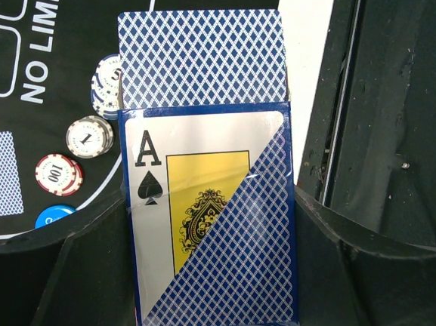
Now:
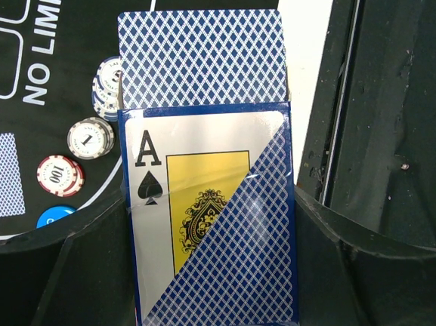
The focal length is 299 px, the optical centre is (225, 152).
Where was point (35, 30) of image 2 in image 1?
[32, 27]
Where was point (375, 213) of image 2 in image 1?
[376, 212]
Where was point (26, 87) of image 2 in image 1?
[24, 85]
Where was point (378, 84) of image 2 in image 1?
[379, 83]
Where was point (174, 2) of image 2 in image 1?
[173, 1]
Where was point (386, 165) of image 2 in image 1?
[387, 164]
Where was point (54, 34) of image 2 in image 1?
[52, 31]
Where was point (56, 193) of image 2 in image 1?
[55, 192]
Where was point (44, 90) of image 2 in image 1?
[43, 88]
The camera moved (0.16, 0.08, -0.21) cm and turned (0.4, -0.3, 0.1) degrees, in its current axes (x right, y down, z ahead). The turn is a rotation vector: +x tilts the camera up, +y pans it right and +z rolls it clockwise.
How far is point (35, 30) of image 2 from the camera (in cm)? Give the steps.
Same point in image 1: (32, 27)
Lens distortion: small
Corrected for the turn = (32, 27) rotated by (-0.4, 0.3, -0.1) degrees = (35, 30)
Disparity in x = 35 - 35 = 0 px, too small to triangulate
Estimated depth: about 30.5 cm
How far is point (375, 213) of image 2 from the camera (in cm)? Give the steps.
Same point in image 1: (376, 212)
Lens distortion: small
Corrected for the turn = (376, 212) rotated by (-0.4, 0.3, -0.1) degrees = (378, 214)
Disparity in x = 378 - 375 = 3 px, too small to triangulate
Estimated depth: about 33.4 cm
